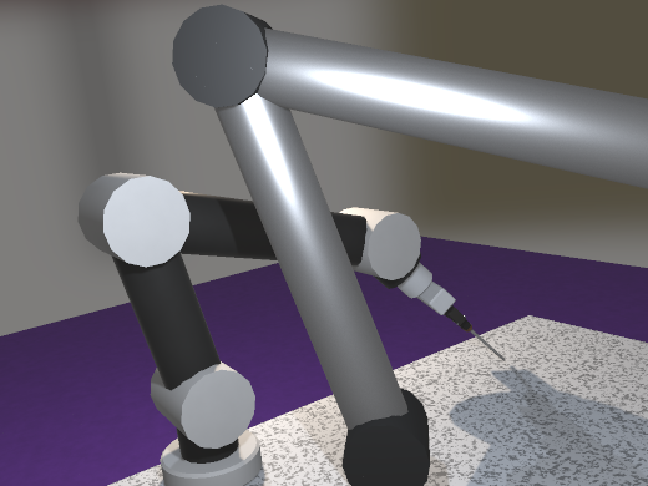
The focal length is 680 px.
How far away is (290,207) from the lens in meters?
0.637

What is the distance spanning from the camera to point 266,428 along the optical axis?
103.1 cm

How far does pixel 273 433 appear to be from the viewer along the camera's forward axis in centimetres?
101.3

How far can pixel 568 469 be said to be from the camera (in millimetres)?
853

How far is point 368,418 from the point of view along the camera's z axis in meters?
0.675

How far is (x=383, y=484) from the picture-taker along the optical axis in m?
0.673

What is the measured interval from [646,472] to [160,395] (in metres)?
0.613

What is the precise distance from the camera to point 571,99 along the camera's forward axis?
537 mm

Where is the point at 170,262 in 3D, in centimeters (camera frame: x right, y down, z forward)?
(-18.6, 2.3, 81.0)

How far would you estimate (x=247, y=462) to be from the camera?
0.873 m

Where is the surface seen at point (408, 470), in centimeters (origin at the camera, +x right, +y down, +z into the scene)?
(8.3, 22.5, 66.7)

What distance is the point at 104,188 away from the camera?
779mm

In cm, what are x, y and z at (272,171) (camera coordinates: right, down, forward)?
(-4.9, -6.6, 63.1)
